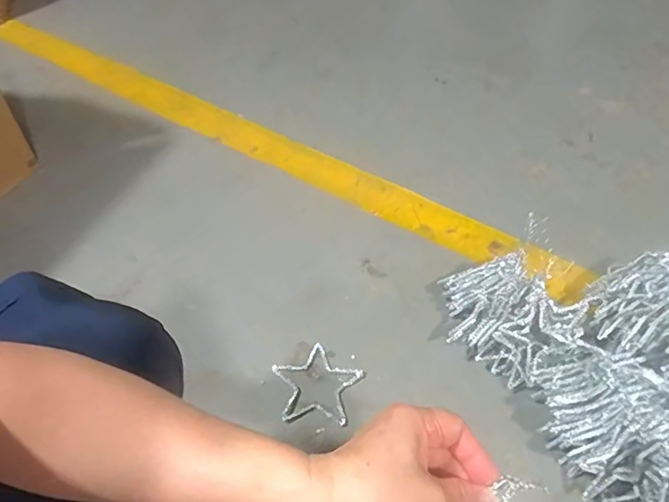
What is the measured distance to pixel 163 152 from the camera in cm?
105.9

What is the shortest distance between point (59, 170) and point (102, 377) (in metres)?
0.86

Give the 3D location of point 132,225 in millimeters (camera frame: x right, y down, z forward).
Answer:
(-360, -46, 919)

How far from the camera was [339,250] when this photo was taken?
2.945 feet

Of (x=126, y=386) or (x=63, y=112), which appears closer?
(x=126, y=386)

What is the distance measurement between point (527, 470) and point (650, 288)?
0.983 feet

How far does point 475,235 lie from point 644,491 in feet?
1.50

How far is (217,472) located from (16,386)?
0.388ft

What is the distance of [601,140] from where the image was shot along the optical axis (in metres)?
1.12

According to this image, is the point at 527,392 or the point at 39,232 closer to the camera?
the point at 527,392

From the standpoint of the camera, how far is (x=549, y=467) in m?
0.67

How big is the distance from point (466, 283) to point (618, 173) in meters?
0.52

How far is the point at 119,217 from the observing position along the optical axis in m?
0.94

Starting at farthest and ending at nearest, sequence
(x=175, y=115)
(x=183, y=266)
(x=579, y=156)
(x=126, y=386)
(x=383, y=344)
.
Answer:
1. (x=175, y=115)
2. (x=579, y=156)
3. (x=183, y=266)
4. (x=383, y=344)
5. (x=126, y=386)

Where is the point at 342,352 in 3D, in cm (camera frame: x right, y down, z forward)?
(1.2, 15.3, 77.4)

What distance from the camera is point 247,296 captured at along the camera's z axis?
2.750 ft

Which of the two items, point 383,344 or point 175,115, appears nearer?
point 383,344

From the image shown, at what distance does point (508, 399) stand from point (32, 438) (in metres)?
0.62

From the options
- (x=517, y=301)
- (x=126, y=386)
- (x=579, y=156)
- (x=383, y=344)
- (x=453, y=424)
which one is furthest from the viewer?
(x=579, y=156)

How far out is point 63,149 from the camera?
1.05m

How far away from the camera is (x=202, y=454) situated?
0.29m

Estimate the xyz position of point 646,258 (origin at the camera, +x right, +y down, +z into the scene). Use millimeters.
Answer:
(456, 10, 752)

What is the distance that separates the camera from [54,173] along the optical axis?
3.324 feet
